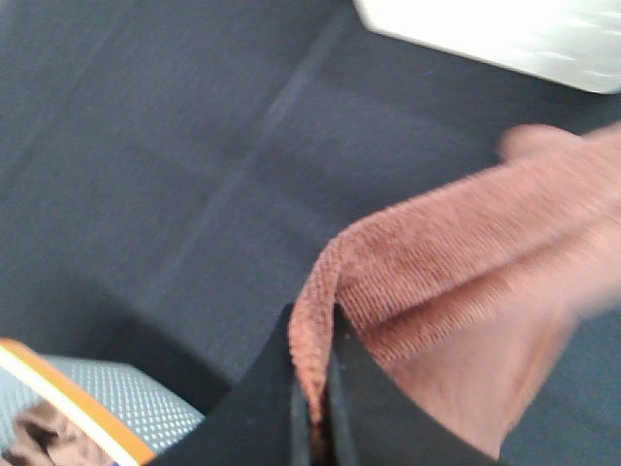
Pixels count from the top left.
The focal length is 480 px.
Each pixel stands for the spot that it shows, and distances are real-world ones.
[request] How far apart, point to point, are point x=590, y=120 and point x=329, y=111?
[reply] 28.3 cm.
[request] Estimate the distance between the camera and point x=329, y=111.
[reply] 59.2 cm.
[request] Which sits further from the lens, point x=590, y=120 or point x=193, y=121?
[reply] Point x=193, y=121.
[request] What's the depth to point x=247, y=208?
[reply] 58.1 cm.
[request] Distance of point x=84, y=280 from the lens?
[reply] 61.4 cm.
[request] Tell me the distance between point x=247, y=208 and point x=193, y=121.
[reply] 15.7 cm.
